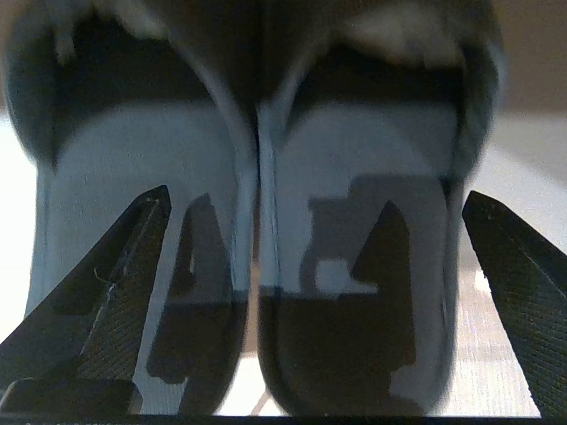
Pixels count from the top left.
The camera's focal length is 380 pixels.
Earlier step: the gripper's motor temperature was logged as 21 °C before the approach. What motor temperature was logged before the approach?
21 °C
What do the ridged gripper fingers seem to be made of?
Black rubber or plastic
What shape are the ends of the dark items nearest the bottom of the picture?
Their ends are flat with rounded corners.
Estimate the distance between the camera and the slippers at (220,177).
15.6 cm.
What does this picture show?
A pair of dark grey slippers sits side by side on a light surface, with black gripper fingers at the lower left and right.
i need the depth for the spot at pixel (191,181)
15.5 cm, roughly.
